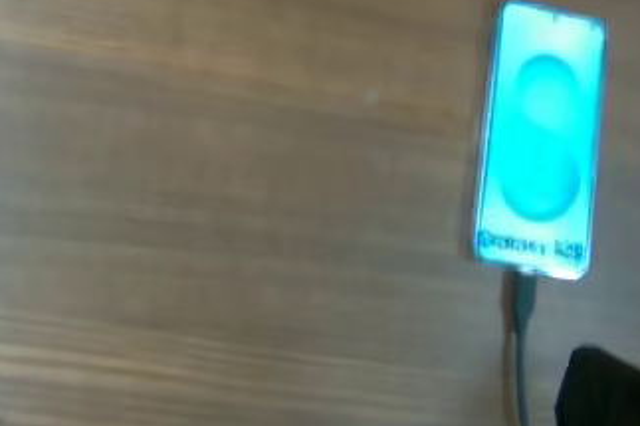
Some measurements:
If I'm looking through this camera, how far away is the charger at 520,379, in centimetres? approx. 34.8 cm
By how much, and which way, is the charger at 520,379 off to the side of the gripper, in centimetres? 14.6 cm right
